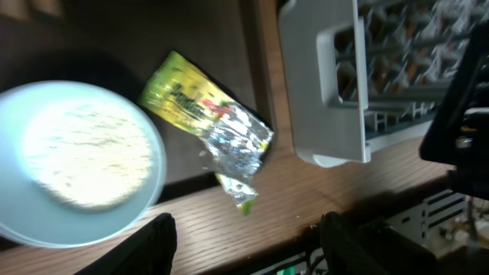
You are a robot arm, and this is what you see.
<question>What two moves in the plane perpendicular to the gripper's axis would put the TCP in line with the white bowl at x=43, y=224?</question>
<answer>left: 14.9 centimetres; down: 6.5 centimetres</answer>
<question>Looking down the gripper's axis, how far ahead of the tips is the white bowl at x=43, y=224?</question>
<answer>6.4 centimetres</answer>
